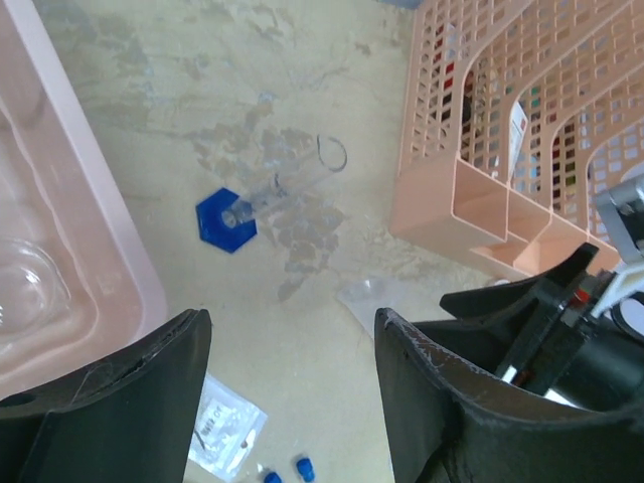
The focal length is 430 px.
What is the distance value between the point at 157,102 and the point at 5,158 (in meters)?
0.122

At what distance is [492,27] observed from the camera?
1.452 feet

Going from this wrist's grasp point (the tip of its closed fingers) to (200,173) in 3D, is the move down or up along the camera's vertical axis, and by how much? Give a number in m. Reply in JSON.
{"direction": "up", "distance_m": 0.085}

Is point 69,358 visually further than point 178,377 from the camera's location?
Yes

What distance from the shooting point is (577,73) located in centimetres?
52.9

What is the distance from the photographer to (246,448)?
0.350 meters

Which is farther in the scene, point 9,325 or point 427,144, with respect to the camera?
point 427,144

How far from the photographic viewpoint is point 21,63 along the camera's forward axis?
0.654ft

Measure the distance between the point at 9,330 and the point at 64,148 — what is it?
6.27 inches

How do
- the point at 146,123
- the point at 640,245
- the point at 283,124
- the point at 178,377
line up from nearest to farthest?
the point at 178,377 → the point at 640,245 → the point at 146,123 → the point at 283,124

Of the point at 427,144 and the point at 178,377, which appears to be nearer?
the point at 178,377

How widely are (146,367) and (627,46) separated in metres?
0.600

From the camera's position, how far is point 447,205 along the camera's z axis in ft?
1.360

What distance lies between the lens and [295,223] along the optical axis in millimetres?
416

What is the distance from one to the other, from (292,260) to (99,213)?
0.228 m

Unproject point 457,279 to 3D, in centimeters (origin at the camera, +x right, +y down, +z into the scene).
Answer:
(16.4, 4.6, 52.7)

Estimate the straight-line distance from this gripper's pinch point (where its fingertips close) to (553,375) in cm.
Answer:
17.9

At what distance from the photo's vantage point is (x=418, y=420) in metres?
0.089

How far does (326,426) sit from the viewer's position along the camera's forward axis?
39.5cm

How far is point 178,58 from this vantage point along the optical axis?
382 mm

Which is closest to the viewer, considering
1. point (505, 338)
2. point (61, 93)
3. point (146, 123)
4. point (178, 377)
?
point (178, 377)

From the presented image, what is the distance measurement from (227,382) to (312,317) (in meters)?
0.098

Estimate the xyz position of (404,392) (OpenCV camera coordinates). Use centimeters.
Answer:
(1.9, 3.6, 10.1)

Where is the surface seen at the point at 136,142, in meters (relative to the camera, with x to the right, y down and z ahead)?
(-0.151, -0.081, 0.348)

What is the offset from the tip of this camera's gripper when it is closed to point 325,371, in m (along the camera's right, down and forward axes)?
(0.014, 0.096, 0.257)

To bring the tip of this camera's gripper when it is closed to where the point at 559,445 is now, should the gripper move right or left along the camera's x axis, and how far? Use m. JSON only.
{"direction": "right", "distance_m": 0.035}

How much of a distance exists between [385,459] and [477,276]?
0.250 metres
